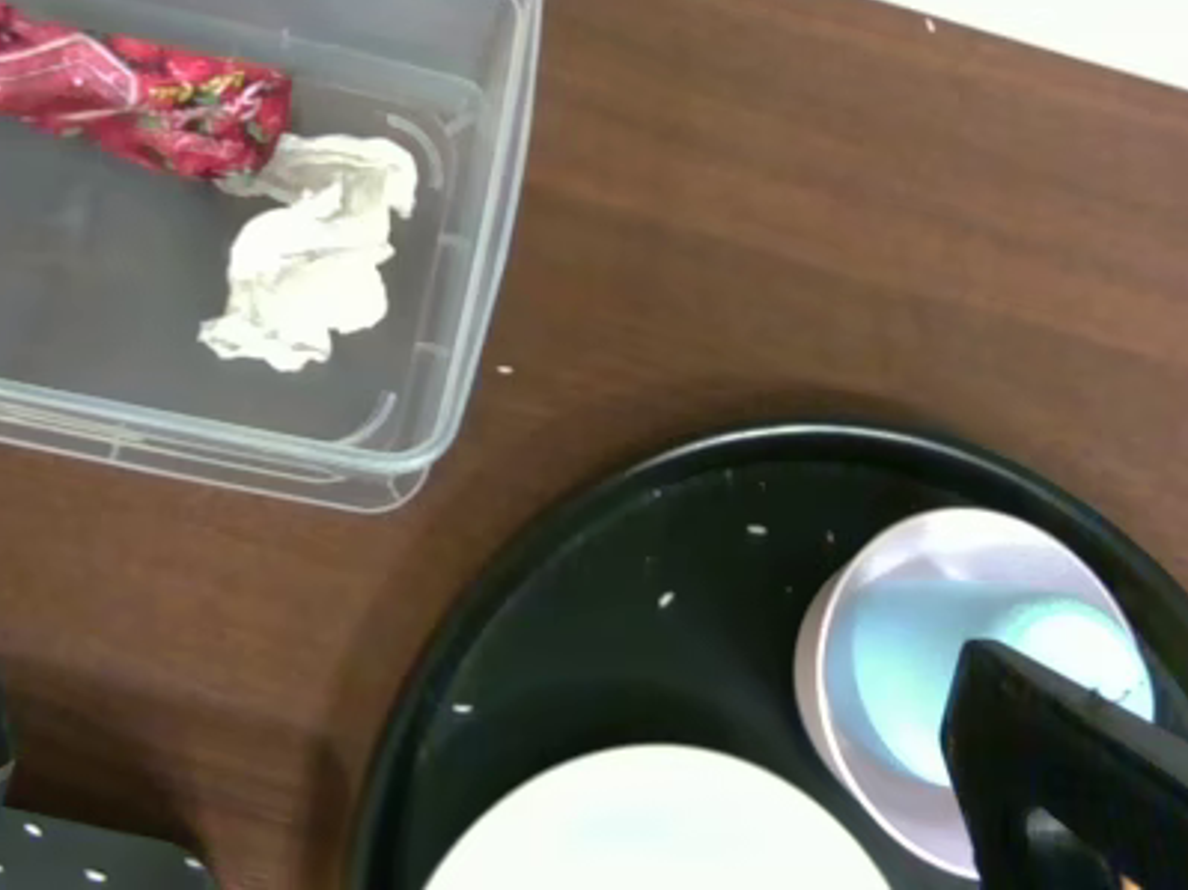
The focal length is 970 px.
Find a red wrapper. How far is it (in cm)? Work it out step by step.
Position in the image: (180, 111)
Opposite edges: (103, 146), (131, 39)
Span in pixels = √((131 − 103)² + (146 − 39)²) = 111 px
Physical span ≈ 4.5 cm
Depth = focal length × physical span / span in pixels = 970 × 4.5 / 111 = 39.3 cm
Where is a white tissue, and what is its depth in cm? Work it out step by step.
Position in the image: (314, 245)
Opposite edges: (292, 369), (325, 139)
Span in pixels = √((325 − 292)² + (369 − 139)²) = 232 px
Physical span ≈ 9.1 cm
Depth = focal length × physical span / span in pixels = 970 × 9.1 / 232 = 38.0 cm
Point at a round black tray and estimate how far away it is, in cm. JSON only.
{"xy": [611, 641], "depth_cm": 36.4}
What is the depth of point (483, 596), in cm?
35.6
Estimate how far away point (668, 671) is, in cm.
36.4
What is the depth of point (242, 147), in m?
0.38
